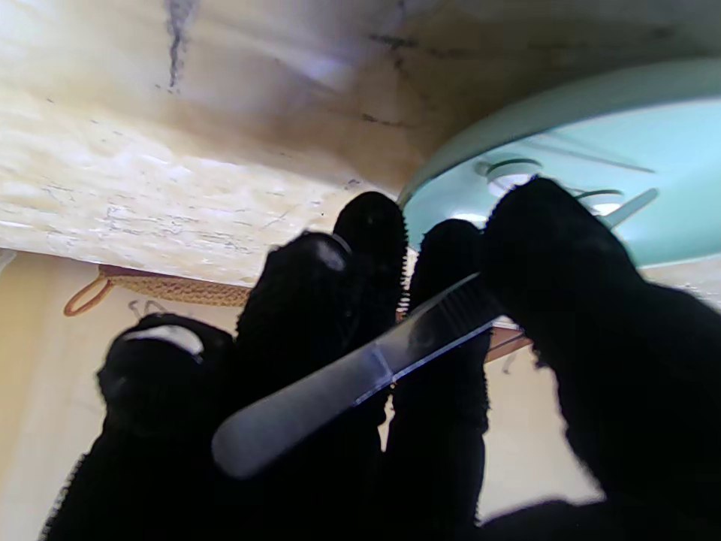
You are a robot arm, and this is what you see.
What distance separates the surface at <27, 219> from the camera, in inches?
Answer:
Approximately 7.6 inches.
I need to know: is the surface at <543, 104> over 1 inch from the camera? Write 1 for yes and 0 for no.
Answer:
1
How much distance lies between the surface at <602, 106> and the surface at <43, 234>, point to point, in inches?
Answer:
Approximately 10.4 inches.
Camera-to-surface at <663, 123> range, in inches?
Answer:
About 3.5 inches from the camera.
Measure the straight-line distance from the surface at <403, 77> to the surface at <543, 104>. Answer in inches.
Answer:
They're about 1.2 inches apart.
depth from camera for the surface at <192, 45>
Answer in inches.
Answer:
Looks like 3.3 inches.
